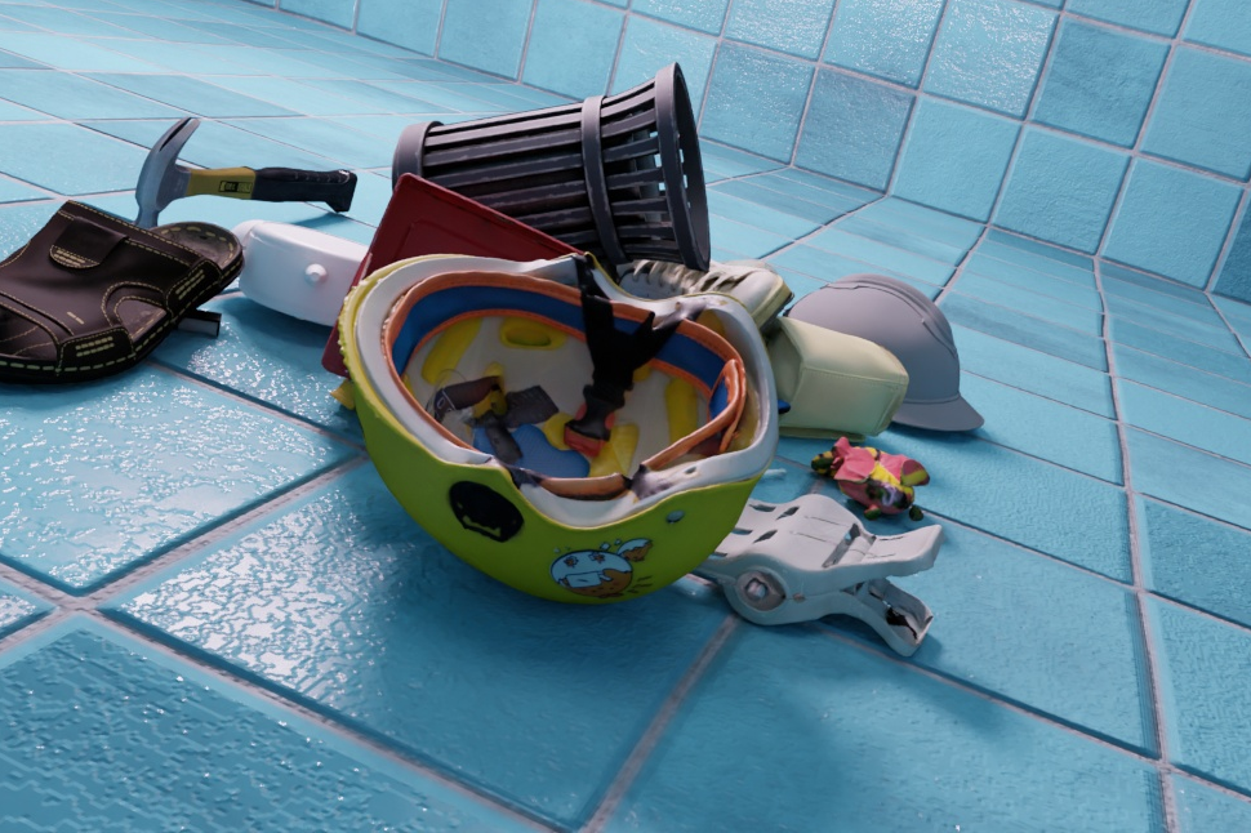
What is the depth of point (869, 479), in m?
0.877
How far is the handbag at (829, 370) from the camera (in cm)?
102.7
